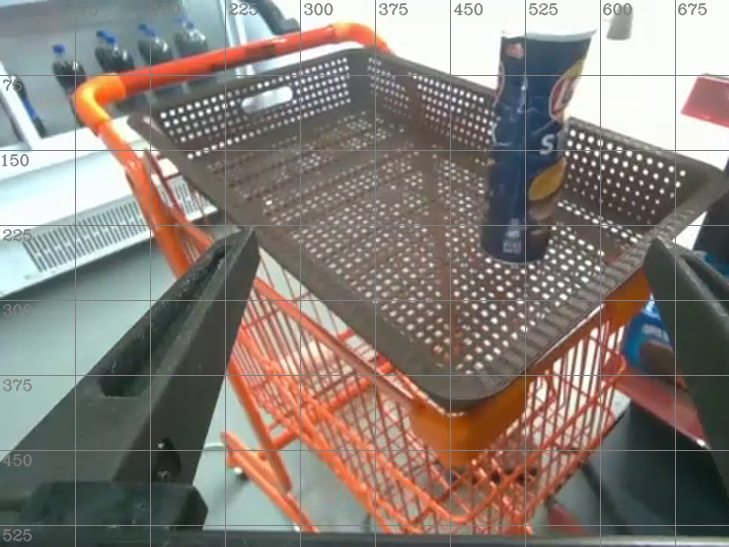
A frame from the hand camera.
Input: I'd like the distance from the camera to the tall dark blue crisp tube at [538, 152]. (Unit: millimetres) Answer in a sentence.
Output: The camera sees the tall dark blue crisp tube at [538, 152] at a depth of 380 mm.
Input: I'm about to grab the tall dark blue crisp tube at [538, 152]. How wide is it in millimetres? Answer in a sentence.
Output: The true width of the tall dark blue crisp tube at [538, 152] is 54 mm.
